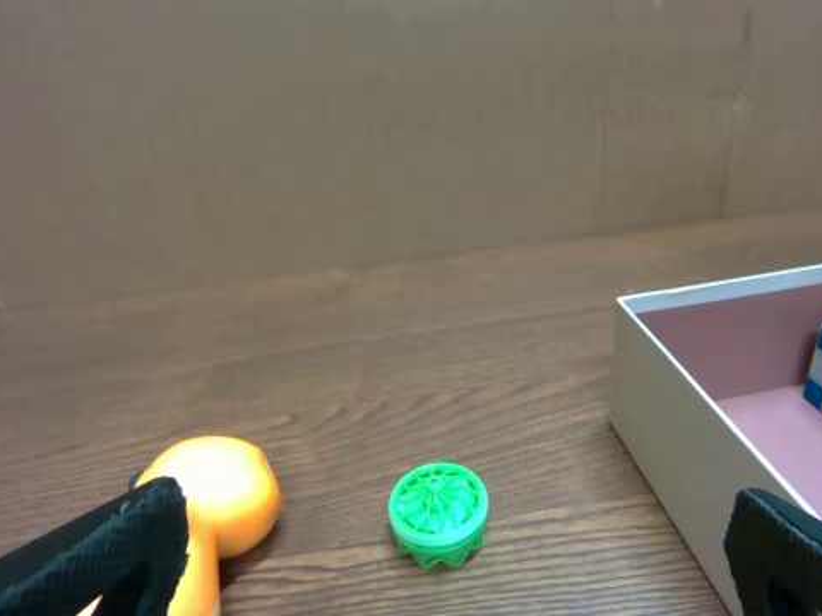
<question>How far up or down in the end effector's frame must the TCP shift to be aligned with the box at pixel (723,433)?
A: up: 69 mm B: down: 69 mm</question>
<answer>B</answer>
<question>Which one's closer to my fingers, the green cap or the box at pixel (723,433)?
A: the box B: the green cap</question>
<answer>A</answer>
